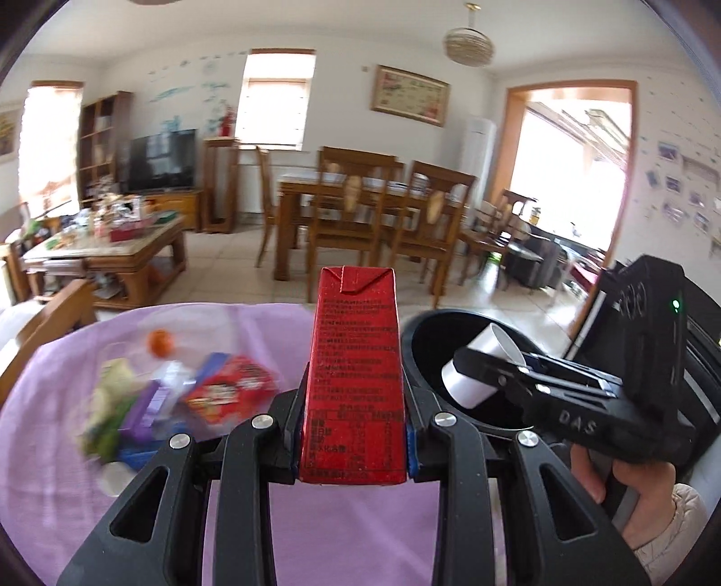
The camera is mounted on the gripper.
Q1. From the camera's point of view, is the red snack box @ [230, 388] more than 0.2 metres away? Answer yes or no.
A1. Yes

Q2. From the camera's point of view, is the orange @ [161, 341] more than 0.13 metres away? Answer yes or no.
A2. Yes

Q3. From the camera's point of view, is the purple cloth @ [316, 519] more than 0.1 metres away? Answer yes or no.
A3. Yes

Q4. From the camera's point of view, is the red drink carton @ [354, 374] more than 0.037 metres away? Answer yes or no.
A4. Yes

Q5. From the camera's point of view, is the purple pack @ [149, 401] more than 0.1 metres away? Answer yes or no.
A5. Yes

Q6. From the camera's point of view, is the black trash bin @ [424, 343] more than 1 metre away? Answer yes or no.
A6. No

